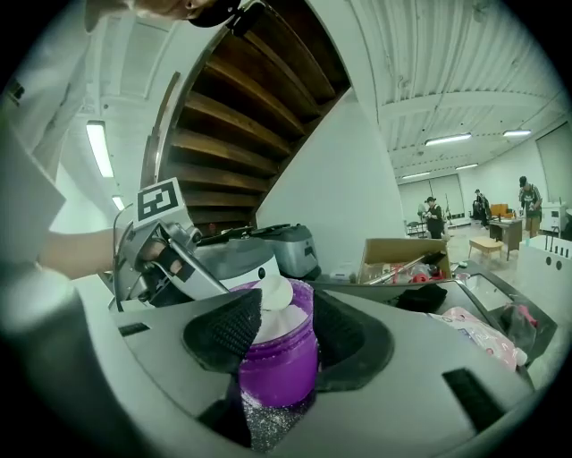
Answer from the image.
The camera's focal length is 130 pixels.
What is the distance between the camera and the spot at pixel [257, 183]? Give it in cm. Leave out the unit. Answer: 164
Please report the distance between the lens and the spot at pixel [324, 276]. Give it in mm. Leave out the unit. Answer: 1539
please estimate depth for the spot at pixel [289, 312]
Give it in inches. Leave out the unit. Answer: 8
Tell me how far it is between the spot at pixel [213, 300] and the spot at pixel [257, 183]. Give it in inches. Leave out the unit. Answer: 67
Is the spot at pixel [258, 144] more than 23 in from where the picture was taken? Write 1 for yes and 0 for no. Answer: 1
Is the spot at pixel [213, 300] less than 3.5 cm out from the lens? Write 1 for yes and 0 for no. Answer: 0
